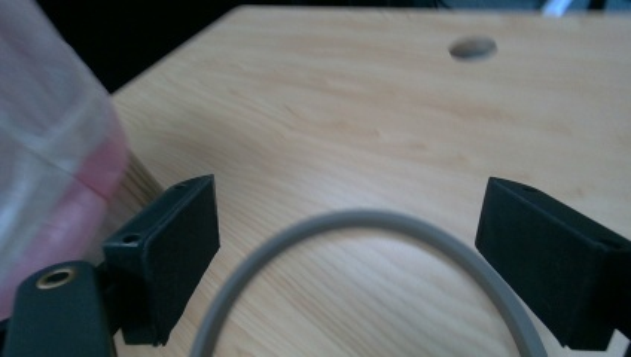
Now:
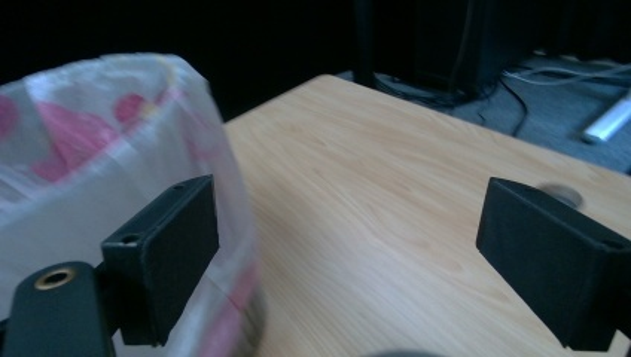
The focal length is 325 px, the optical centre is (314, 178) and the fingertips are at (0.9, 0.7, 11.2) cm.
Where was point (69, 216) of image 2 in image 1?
out of view
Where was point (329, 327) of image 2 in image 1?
[247, 222]
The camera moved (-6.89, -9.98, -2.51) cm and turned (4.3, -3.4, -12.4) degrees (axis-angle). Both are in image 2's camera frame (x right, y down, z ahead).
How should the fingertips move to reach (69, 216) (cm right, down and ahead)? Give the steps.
Match in image 1: out of view, so can't triangulate
Depth by eye ≈ 14.0 cm
Right of the camera ≈ -10.7 cm
Down from the camera ≈ 1.7 cm
Offset = (right, down, depth) - fingertips = (-10.7, 1.7, 14.0) - (0.9, 0.7, 11.2) = (-11.6, 1.0, 2.8) cm
Would the fingertips close on that exact spot? no
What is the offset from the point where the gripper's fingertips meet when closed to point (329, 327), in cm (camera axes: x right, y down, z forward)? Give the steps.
Match in image 1: (247, 222)
Lens distortion: small
Corrected for the turn = (247, 222) rotated by (-4.3, 3.4, 12.4) degrees = (256, 233)
Parallax in y = 233 - 327 = -94 px
Pixels from centre = 233 - 178 = 55 px
Depth = (focal length * move down - pixels from centre * move ahead) / parallax = (325 * (-9.98) - 55 * (-2.51)) / (-94) = (-3243.5 - (-138.05)) / (-94) = -3105.45 / (-94) = 33.0 cm
Right of the camera ≈ 1.5 cm
Down from the camera ≈ 15.3 cm
Offset = (right, down, depth) - fingertips = (1.5, 15.3, 33.0) - (0.9, 0.7, 11.2) = (0.6, 14.6, 21.8) cm
Would the fingertips close on that exact spot? no
